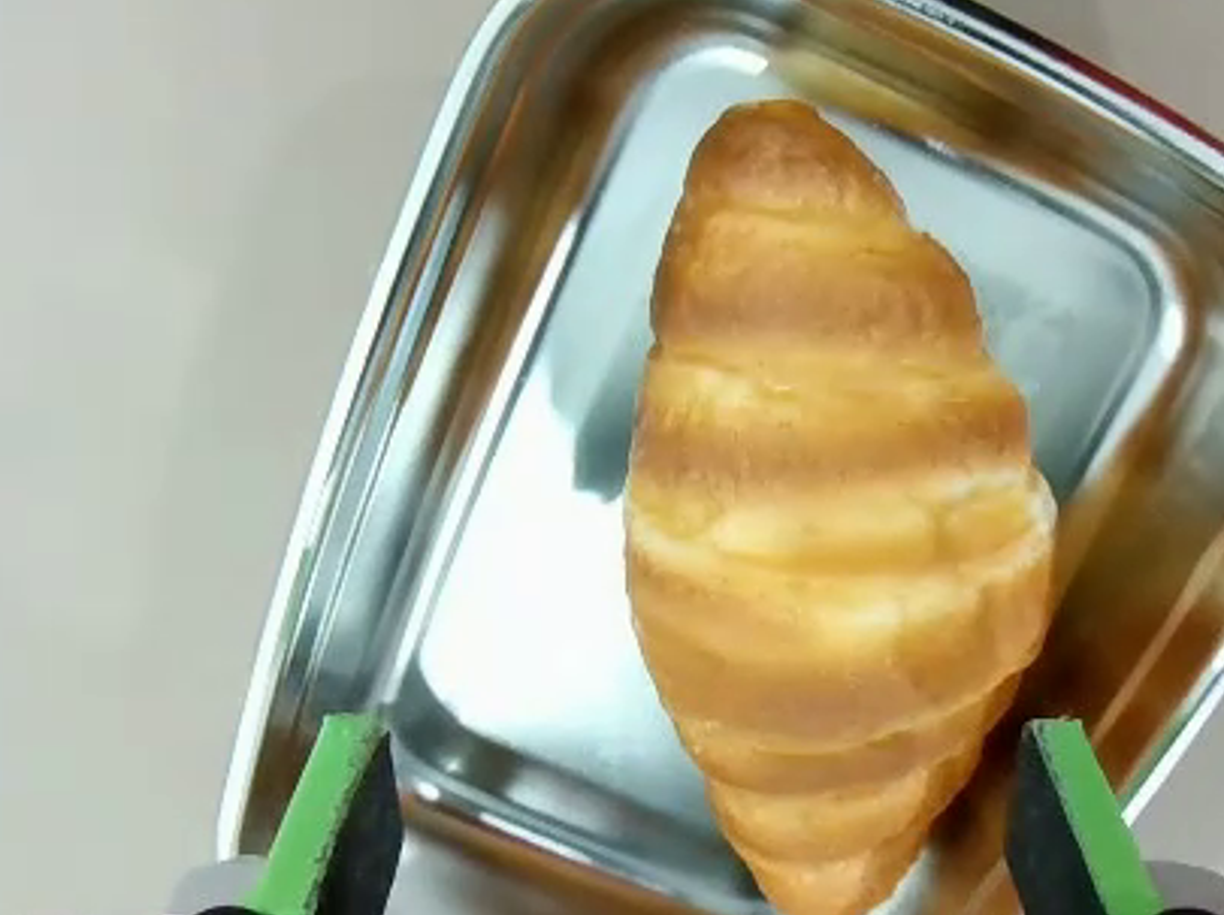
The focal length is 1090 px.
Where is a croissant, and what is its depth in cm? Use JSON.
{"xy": [832, 502], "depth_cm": 14.7}
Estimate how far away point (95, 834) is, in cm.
23.7
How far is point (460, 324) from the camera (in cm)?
16.0
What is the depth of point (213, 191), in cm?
18.4
